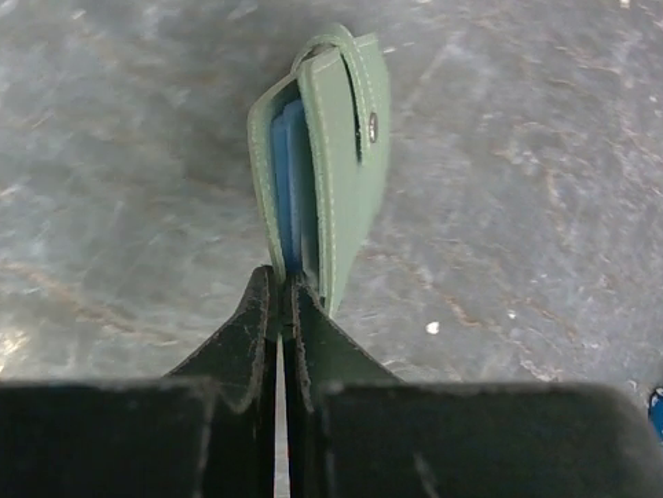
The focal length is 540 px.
If I'm looking through this camera, how far away is the spot at pixel (x=255, y=234), in inches? Answer: 8.5 inches
If I'm looking through this camera, how far away is the pale-green card holder located at (x=333, y=142), in inches? Answer: 5.6 inches
If I'm looking through this camera, how far away is the light blue credit card located at (x=288, y=183), in inches? Answer: 5.4 inches
If I'm looking through this camera, how far away is the spot at pixel (x=477, y=372), in inches? Answer: 12.0 inches
